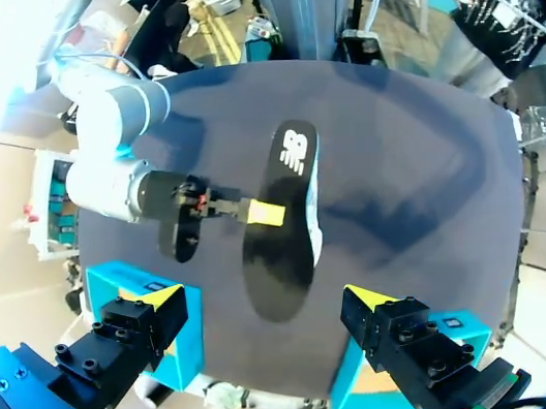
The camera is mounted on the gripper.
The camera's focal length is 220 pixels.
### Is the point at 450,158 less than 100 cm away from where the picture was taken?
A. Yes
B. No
A. Yes

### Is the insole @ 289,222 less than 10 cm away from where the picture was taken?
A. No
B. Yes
A. No

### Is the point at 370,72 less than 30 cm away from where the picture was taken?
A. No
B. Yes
A. No

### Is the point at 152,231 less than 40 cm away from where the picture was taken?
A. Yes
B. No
B. No

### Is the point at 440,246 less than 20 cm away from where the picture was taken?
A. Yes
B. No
B. No

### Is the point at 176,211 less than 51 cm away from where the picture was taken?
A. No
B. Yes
B. Yes

